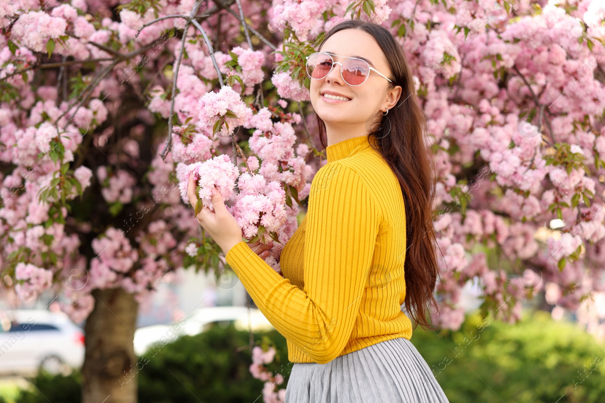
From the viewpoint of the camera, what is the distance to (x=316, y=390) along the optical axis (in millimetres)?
1321

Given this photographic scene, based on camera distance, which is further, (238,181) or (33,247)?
(33,247)

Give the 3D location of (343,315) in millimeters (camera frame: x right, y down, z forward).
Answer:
(95, 262, 1152)

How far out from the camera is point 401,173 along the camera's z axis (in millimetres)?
1412

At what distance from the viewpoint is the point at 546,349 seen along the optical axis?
6559 millimetres

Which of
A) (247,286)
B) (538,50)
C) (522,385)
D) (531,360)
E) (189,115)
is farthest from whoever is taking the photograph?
(531,360)

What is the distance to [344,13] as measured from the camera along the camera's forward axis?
76.2 inches

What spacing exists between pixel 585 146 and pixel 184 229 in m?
2.63

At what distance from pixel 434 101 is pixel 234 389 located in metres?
3.89

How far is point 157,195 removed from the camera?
3301 millimetres

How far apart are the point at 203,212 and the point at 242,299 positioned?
18830 mm

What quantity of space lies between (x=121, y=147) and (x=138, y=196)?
437 mm

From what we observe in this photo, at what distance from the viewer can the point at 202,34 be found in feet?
5.42

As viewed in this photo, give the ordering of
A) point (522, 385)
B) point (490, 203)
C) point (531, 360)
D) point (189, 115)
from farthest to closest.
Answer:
point (531, 360) → point (522, 385) → point (490, 203) → point (189, 115)

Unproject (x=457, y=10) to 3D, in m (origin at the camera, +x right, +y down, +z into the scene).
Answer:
(0.79, -0.97, 2.55)

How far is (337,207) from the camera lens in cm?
117

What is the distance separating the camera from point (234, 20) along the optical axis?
313 cm

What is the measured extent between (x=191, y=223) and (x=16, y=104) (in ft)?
4.38

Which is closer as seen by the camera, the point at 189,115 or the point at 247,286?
the point at 247,286

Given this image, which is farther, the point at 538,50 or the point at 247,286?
the point at 538,50

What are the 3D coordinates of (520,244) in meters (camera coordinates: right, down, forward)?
(1.45, 0.28, 3.34)

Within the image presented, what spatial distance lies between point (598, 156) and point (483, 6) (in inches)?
40.1

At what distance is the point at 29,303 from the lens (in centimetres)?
286
